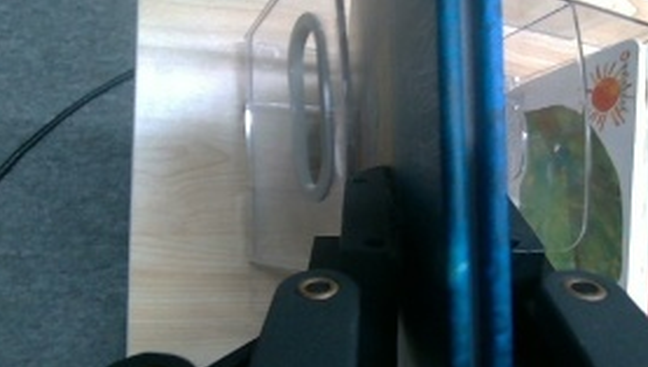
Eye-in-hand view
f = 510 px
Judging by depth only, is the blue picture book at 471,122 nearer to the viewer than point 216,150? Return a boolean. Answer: true
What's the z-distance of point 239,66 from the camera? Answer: 33.3 cm
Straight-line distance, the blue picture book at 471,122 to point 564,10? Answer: 27.0 cm
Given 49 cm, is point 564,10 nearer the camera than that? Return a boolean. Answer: true
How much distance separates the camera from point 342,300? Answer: 7.3 cm
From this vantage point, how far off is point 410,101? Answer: 8.5 cm
